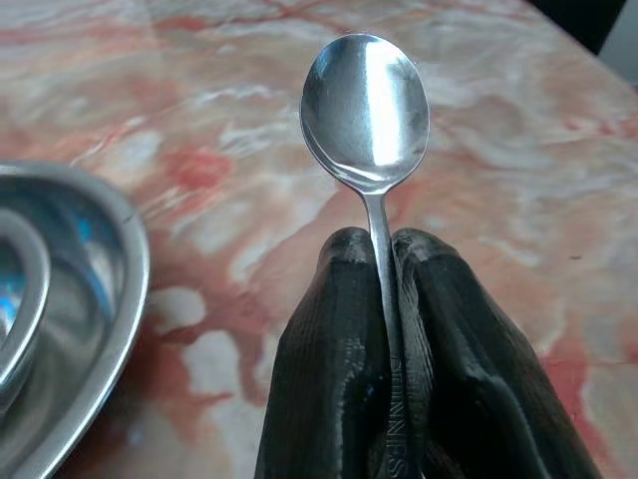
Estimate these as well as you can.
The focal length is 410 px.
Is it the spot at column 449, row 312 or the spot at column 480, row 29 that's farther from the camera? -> spot at column 480, row 29
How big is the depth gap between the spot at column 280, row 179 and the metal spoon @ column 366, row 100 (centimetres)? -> 12.5
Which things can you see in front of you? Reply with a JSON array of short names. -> ["spoon", "round metal dish", "smaller round metal item", "tabletop", "black gripper fingers"]
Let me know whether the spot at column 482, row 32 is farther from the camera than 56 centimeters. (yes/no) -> No.
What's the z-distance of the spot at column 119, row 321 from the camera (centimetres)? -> 12.6
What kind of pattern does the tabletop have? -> Swirled, marble-like pattern
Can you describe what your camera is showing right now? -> Two black gripper fingers hold a shiny metal spoon upright over a marbled red, pink and white surface, with round metal ware at the left edge.
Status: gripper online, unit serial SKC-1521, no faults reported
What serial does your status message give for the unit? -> SKC-1521
